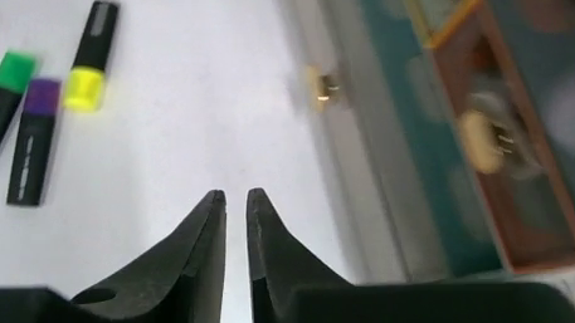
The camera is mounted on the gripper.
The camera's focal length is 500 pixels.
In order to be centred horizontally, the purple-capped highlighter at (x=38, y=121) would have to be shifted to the right.
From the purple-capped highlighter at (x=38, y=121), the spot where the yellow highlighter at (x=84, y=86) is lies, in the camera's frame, 3.3 cm right, 2.9 cm up and 1.3 cm forward.
